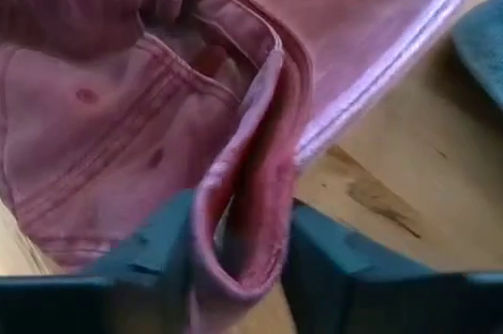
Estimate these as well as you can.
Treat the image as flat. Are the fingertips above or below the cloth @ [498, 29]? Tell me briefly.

In the image, the fingertips are below the cloth @ [498, 29].

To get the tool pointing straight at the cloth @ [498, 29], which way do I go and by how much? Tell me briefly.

Shift it 0.095 metres to the right and 0.051 metres up.

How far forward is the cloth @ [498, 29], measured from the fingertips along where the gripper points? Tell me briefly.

Something like 0.034 metres.

